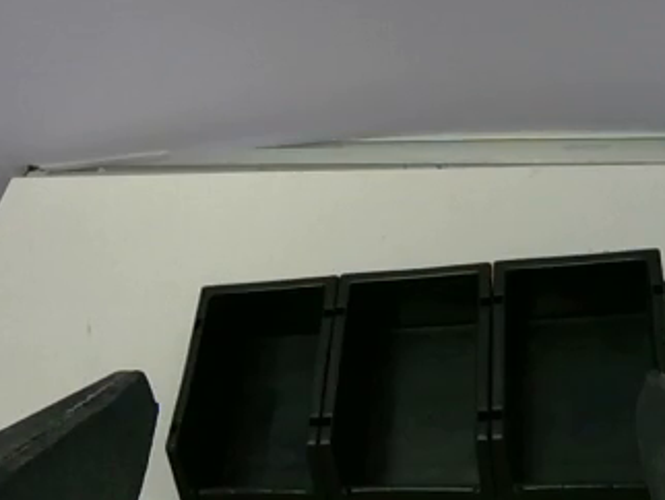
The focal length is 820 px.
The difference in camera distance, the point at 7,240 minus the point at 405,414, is 28.0 centimeters.
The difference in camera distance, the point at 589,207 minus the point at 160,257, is -13.5 centimeters.
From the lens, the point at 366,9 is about 68.9 centimeters away.
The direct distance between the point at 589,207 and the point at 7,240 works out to 62.3 centimeters.
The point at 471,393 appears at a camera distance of 63.2 centimeters.
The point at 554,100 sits 72.5 centimeters from the camera.
